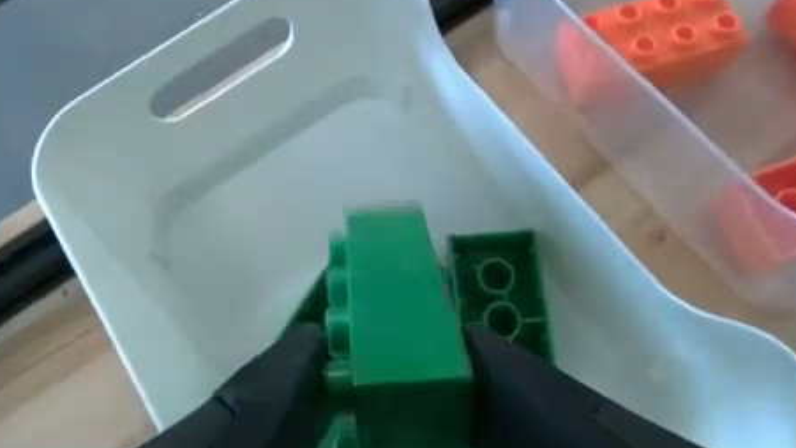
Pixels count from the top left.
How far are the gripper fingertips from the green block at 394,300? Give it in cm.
Distance is 1.5 cm.
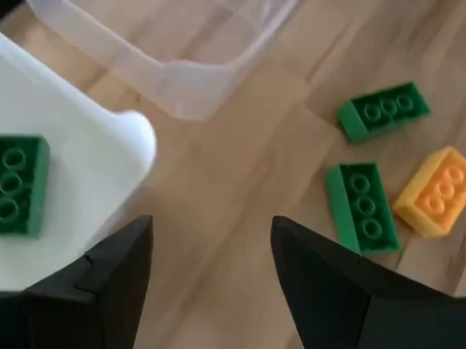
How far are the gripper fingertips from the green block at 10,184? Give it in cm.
Distance is 15.1 cm.
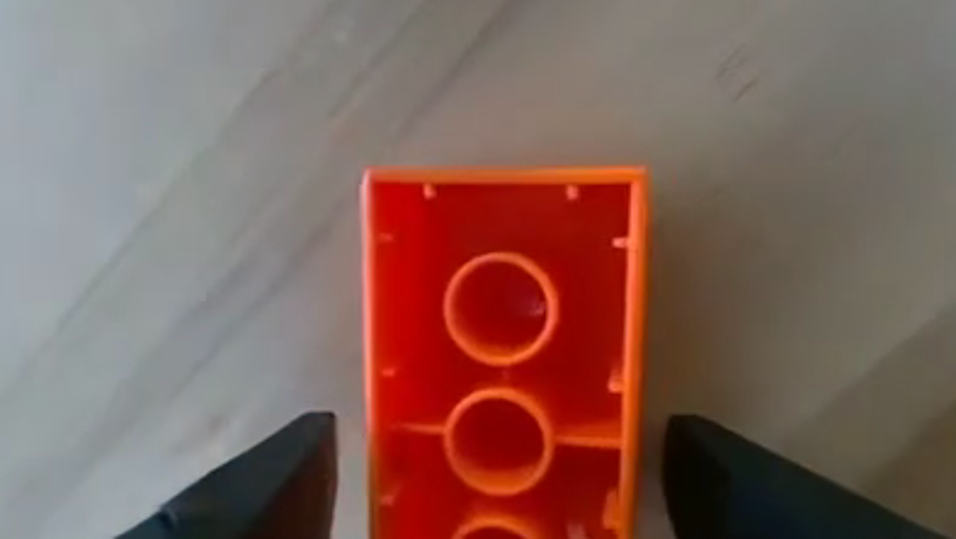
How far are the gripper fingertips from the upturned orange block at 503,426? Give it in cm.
Distance is 1.6 cm.
